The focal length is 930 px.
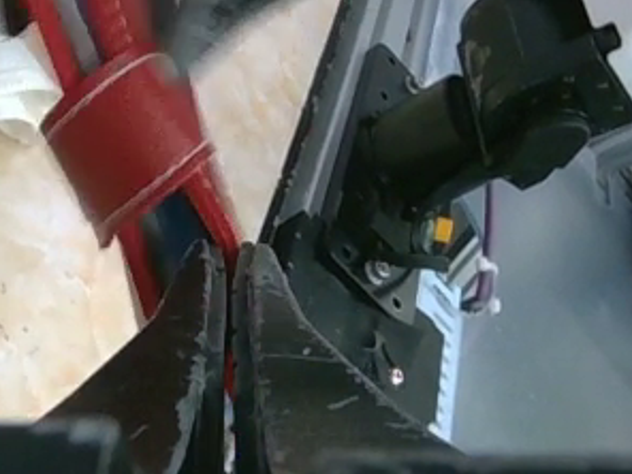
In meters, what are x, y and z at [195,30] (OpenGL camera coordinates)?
(-0.023, 0.039, -0.169)

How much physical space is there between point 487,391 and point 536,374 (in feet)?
0.229

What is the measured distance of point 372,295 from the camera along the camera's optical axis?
1.539 ft

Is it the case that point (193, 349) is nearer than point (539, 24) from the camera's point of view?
Yes

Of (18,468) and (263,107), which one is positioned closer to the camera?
(18,468)

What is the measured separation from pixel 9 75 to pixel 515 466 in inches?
11.94

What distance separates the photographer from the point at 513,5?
1.496ft

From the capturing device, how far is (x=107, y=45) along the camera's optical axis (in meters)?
0.138

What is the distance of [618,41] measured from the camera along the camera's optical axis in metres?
0.421

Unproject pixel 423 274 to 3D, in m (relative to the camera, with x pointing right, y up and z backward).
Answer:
(0.059, -0.020, -0.533)

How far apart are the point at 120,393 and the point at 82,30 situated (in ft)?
0.237

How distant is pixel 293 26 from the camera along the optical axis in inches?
21.06

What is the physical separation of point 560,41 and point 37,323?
0.270 metres

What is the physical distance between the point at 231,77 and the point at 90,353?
0.188 meters

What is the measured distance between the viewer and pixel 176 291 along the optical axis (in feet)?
0.395

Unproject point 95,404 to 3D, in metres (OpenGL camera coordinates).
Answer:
(-0.020, -0.015, -0.083)

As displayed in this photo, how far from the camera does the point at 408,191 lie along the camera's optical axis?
50.8 cm

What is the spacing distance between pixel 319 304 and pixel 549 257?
0.965ft

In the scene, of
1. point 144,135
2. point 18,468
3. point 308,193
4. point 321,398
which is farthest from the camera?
point 308,193

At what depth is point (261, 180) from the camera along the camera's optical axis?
17.86 inches

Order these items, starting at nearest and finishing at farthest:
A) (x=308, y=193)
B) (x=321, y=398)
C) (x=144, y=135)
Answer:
(x=321, y=398) < (x=144, y=135) < (x=308, y=193)

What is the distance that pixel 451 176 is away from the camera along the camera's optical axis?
19.46 inches

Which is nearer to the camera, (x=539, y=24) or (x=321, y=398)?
(x=321, y=398)
